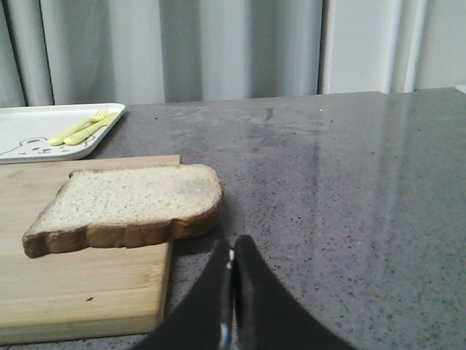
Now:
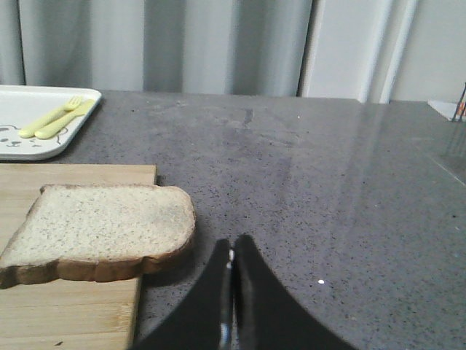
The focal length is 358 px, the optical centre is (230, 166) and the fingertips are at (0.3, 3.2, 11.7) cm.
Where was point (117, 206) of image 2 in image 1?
[143, 183]
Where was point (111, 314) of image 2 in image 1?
[141, 273]
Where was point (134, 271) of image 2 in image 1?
[163, 235]
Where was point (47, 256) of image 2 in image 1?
[76, 223]
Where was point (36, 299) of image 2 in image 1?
[66, 264]
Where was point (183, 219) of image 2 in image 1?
[209, 189]
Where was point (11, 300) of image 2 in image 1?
[42, 267]
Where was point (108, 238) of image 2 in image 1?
[136, 207]
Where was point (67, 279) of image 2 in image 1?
[96, 247]
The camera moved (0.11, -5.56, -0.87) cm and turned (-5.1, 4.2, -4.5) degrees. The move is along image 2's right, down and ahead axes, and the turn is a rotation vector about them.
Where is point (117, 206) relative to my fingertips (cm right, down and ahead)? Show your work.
In image 1: (143, 183)
Lens distortion: small
Without the rotation = (143, 183) rotated by (5.1, -4.2, 4.5) degrees = (115, 143)
Parallax in y = 143 − 206 = -63 px
Pixels from centre = 143 − 166 = -23 px
Depth = (focal length × move down − pixels from centre × move ahead) ÷ parallax = (358 × (-5.56) − (-23) × (-0.87)) ÷ (-63) = (-1990.48 − 20.01) ÷ (-63) = -2010.49 ÷ (-63) = 31.9 cm
Right of the camera = (x − centre x) × depth ÷ focal length = (117 − 230) × 31.9 ÷ 358 = -10.1 cm
Down from the camera = (y − centre y) × depth ÷ focal length = (206 − 166) × 31.9 ÷ 358 = 3.6 cm
Offset = (right, down, depth) − fingertips = (-10.1, 3.6, 31.9) − (0.3, 3.2, 11.7) = (-10.4, 0.4, 20.2) cm
If I closed now, would that point be between the fingertips? no
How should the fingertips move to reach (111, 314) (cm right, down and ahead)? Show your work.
In image 1: (141, 273)
Lens distortion: small
Without the rotation = (141, 273) rotated by (5.1, -4.2, 4.5) degrees = (108, 233)
Parallax in y = 233 − 314 = -81 px
Pixels from centre = 233 − 166 = 67 px
Depth = (focal length × move down − pixels from centre × move ahead) ÷ parallax = (358 × (-5.56) − 67 × (-0.87)) ÷ (-81) = (-1990.48 − (-58.29)) ÷ (-81) = -1932.19 ÷ (-81) = 23.9 cm
Right of the camera = (x − centre x) × depth ÷ focal length = (111 − 230) × 23.9 ÷ 358 = -7.9 cm
Down from the camera = (y − centre y) × depth ÷ focal length = (314 − 166) × 23.9 ÷ 358 = 9.9 cm
Offset = (right, down, depth) − fingertips = (-7.9, 9.9, 23.9) − (0.3, 3.2, 11.7) = (-8.2, 6.7, 12.2) cm
If I closed now, would that point be between the fingertips? no
